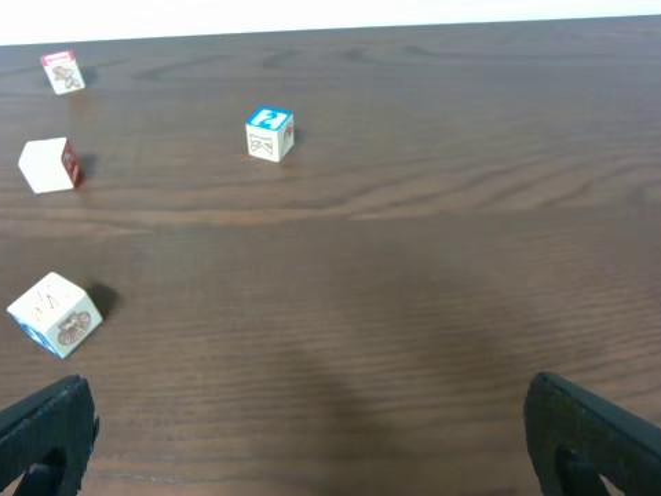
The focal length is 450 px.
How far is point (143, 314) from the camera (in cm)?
26.9
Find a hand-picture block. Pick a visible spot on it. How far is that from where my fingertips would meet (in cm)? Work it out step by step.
Where the fingertips would meet: at (301, 410), depth ≈ 9.5 cm
Hand-picture block: at (48, 159), depth ≈ 32.9 cm
Forward = object depth − fingertip depth = 32.9 − 9.5 = 23.4 cm
Right of the fingertips ≈ -18.8 cm
Down from the fingertips ≈ -9.9 cm
Distance = √(forward² + right² + down²) = √(23.4² + (-18.8)² + (-9.9)²) = 31.6 cm
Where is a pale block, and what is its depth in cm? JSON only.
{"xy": [61, 66], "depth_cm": 44.4}
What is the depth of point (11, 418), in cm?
7.6
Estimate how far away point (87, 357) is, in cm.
25.0
